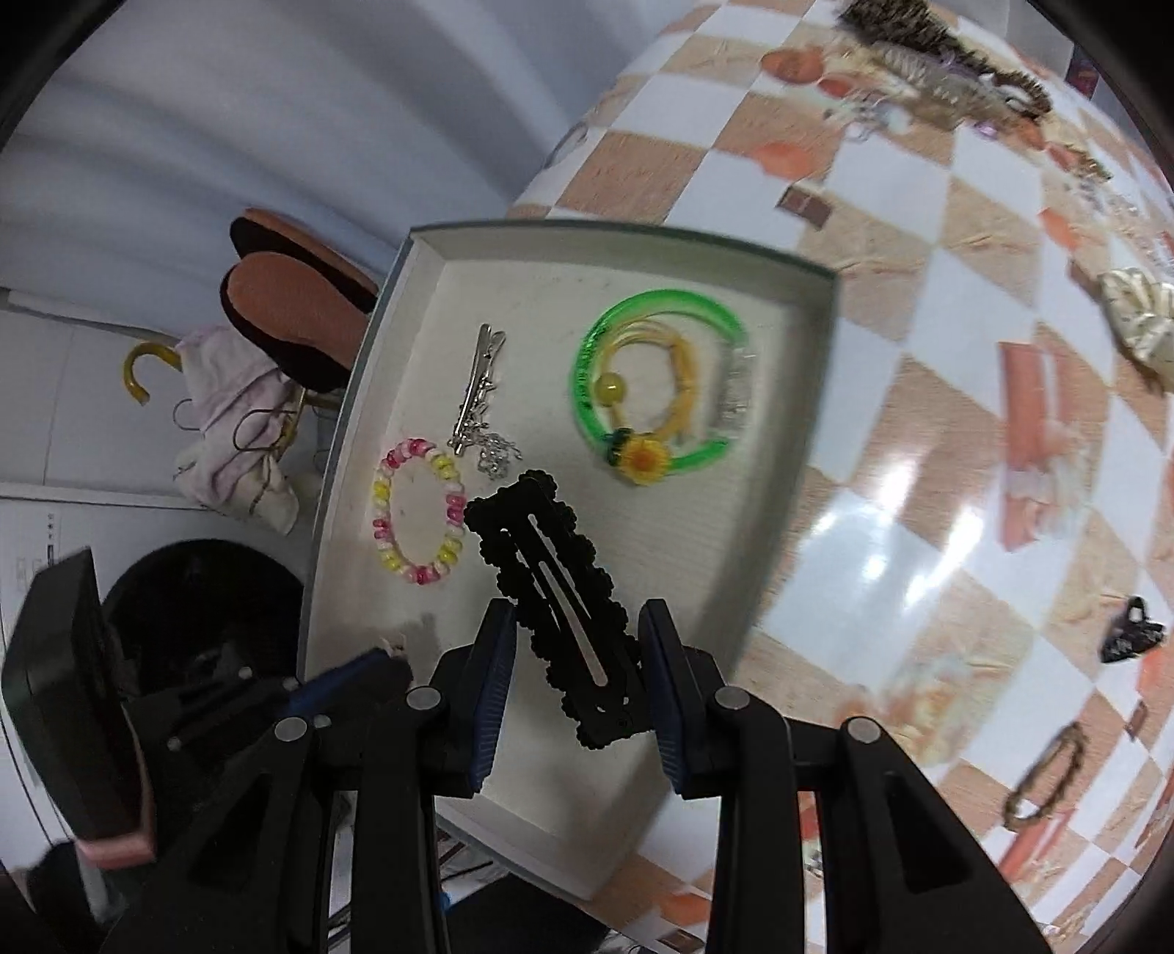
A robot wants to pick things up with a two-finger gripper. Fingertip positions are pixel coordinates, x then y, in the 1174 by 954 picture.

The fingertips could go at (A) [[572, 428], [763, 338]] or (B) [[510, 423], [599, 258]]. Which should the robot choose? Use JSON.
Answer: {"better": "A", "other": "misses"}

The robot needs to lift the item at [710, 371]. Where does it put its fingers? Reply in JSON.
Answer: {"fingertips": [[574, 434], [760, 332]]}

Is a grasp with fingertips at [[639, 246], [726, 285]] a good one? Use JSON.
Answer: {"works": false, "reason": "too_narrow"}

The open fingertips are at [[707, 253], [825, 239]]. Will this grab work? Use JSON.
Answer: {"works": false, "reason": "finger_hits_object"}

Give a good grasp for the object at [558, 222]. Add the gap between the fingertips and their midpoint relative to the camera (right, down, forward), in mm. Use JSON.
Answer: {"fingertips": [[557, 294], [577, 212]], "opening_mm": 49, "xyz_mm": [-4, -120, 194]}

